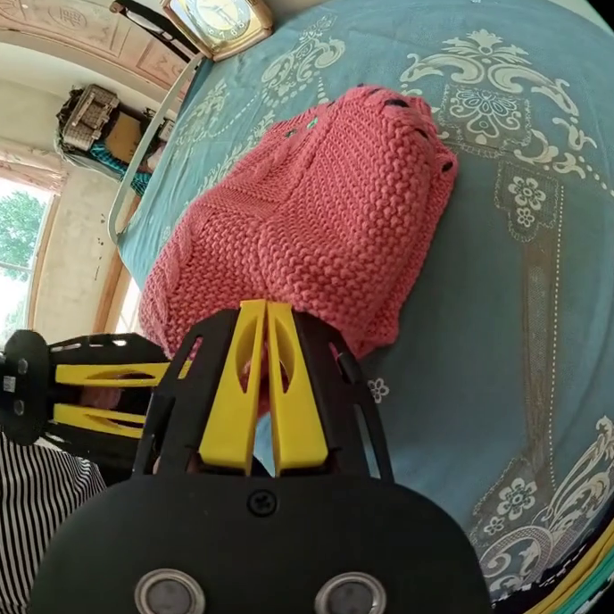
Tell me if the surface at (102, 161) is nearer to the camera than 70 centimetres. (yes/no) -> no
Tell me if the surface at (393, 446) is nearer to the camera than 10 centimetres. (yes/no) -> no
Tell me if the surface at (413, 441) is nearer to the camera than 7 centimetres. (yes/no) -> no
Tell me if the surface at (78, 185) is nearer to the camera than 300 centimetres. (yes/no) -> yes
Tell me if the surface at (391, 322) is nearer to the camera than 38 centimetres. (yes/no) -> yes
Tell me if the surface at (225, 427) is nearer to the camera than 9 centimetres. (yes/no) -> yes
